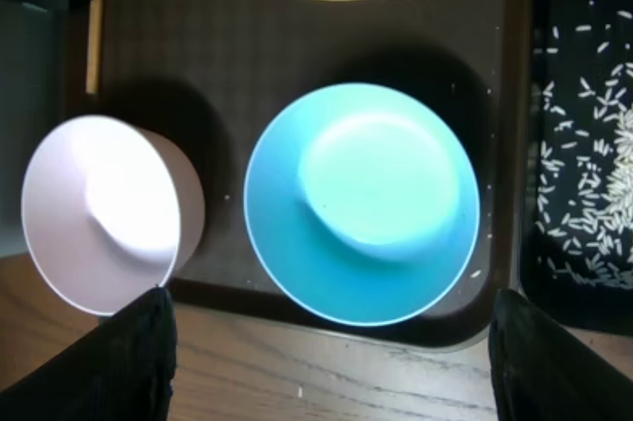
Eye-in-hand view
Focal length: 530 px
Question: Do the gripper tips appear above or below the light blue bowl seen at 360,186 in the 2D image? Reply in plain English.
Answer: The gripper tips appear below the light blue bowl seen at 360,186 in the 2D image.

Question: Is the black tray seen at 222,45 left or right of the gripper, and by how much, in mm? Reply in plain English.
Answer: The sideways correction needed to align the end effector with the black tray seen at 222,45 is 67 millimetres left.

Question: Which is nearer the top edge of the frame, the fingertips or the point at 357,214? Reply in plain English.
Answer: The point at 357,214 is nearer the top of the frame than the fingertips.

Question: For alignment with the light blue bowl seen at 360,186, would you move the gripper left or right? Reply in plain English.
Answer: With the gripper as reference, the light blue bowl seen at 360,186 sits to the right.

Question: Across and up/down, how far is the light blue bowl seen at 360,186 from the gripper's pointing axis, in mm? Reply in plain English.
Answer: In the gripper's own frame, pointing the fingers straight at the light blue bowl seen at 360,186 calls for a shift of 18 millimetres right and 75 millimetres down.

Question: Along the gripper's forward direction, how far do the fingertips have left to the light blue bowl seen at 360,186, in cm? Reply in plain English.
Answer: The approach-axis offset between the TCP and the light blue bowl seen at 360,186 is 19.0 centimetres.

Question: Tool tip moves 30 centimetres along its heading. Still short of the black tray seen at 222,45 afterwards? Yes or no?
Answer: no

